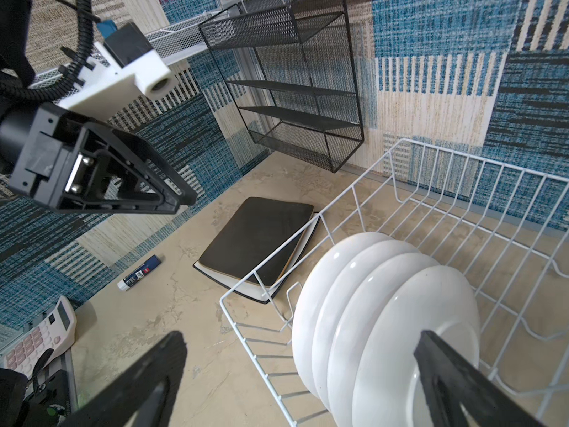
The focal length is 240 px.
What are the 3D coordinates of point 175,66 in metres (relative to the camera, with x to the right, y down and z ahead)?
(-0.282, -0.359, 0.644)

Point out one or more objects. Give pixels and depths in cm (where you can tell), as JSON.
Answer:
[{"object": "black square plate", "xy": [255, 237], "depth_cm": 52.9}, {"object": "white wire dish rack", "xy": [426, 156]}]

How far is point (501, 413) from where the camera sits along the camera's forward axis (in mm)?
55

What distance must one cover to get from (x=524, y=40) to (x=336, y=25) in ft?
0.994

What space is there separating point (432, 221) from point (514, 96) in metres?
0.224

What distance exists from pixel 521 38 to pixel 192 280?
0.689 meters

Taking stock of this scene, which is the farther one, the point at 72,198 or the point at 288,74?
the point at 288,74

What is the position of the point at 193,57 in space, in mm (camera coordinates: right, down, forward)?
(-242, -395, 664)

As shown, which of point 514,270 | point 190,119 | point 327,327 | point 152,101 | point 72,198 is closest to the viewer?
point 72,198

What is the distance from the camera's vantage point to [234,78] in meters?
0.755

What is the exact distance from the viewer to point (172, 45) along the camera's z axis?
603 mm

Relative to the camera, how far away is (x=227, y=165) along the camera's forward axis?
0.830 meters

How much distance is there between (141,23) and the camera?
0.573 metres

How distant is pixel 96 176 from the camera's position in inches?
7.90

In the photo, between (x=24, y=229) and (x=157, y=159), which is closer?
(x=157, y=159)

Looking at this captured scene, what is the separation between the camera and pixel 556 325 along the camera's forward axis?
0.293 m

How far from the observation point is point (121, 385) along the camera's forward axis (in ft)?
0.230

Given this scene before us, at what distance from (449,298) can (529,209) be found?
13.48 inches
